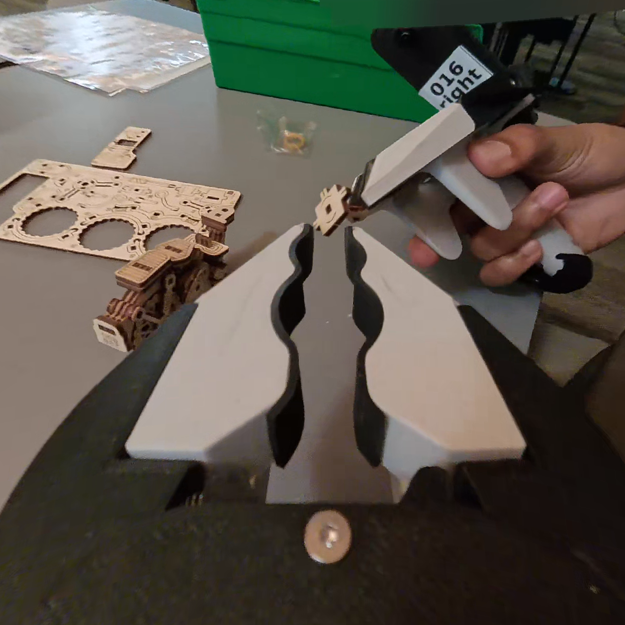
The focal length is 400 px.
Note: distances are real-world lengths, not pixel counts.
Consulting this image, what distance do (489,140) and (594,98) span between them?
3.245 metres

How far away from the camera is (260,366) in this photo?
8.1 centimetres

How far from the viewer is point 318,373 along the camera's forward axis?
0.705 ft

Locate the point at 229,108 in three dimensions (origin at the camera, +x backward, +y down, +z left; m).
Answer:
(-0.406, -0.219, 0.087)

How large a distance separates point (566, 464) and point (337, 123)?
0.405 metres

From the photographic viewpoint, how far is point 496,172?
17.1cm

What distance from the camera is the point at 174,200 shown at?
29.6 centimetres

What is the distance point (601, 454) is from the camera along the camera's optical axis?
64mm

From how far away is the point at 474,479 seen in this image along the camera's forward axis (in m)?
0.063

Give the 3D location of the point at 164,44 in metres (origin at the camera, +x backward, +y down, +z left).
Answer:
(-0.511, -0.364, 0.199)

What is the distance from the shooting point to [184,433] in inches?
2.78

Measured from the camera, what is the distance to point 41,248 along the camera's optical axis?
260 millimetres

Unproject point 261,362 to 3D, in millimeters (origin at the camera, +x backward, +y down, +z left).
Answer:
(-82, 9, 10)

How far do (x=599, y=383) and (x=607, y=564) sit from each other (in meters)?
0.210

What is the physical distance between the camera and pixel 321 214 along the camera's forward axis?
146 mm
